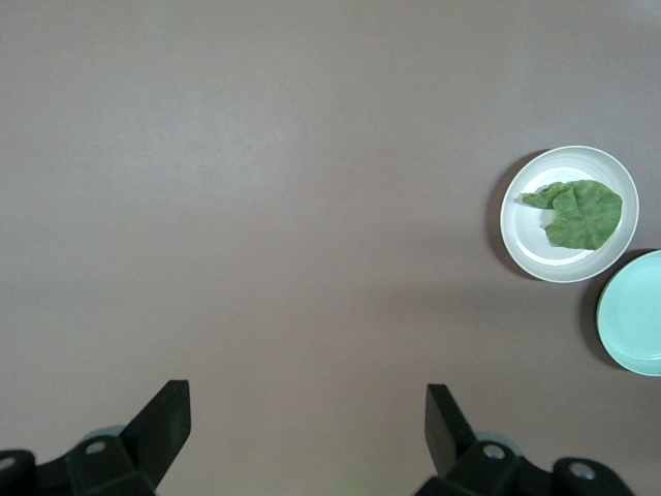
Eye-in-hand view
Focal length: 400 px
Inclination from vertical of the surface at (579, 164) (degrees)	71
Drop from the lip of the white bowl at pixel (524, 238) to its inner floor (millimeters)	16
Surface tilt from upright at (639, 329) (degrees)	88
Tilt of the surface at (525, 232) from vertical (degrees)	81
